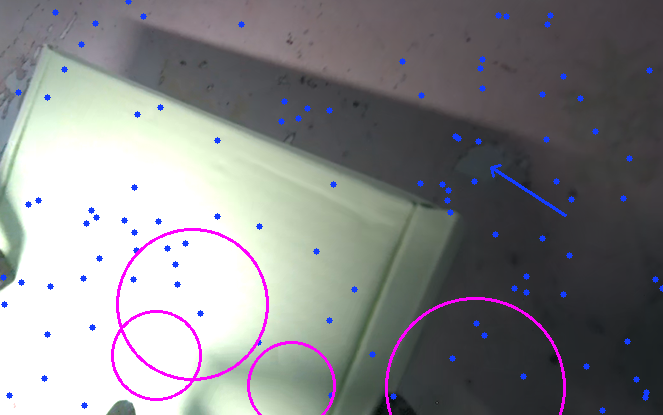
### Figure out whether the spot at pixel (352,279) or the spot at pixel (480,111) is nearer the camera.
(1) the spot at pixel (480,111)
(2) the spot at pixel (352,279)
2

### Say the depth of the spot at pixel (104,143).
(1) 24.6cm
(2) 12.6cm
2

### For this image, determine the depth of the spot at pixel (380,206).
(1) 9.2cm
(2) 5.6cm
1

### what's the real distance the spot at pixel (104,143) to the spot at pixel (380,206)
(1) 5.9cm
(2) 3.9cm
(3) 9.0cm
3

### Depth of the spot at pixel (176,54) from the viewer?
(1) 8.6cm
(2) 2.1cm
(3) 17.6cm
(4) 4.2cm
3

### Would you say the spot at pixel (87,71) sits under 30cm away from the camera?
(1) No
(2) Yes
2

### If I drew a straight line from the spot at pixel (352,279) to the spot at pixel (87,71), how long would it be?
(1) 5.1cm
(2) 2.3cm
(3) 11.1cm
3

